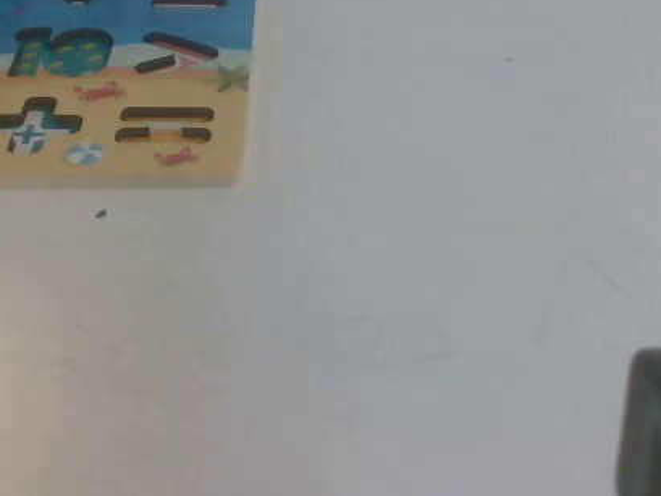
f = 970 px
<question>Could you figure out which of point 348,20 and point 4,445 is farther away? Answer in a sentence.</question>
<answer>I'd go with point 348,20.</answer>
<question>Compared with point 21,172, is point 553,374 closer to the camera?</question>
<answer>yep</answer>
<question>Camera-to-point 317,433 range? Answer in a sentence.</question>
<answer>It's about 271 mm away.</answer>
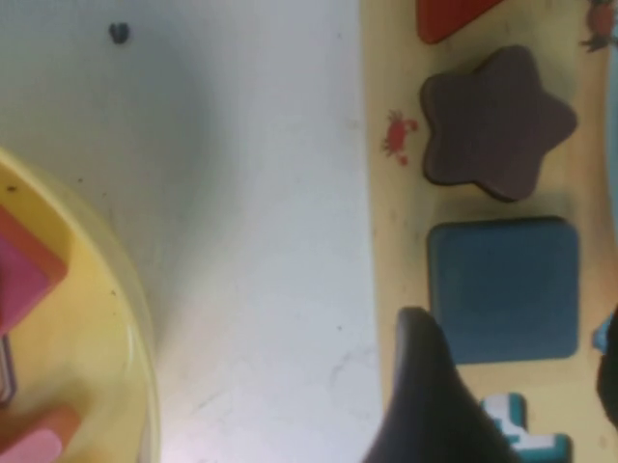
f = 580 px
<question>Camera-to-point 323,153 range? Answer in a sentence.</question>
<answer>It's about 151 mm away.</answer>
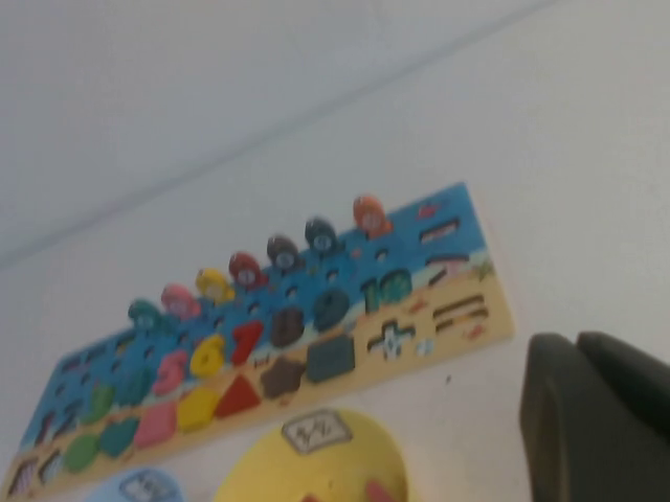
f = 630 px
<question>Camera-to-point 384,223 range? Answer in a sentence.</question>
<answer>It's about 523 mm away.</answer>
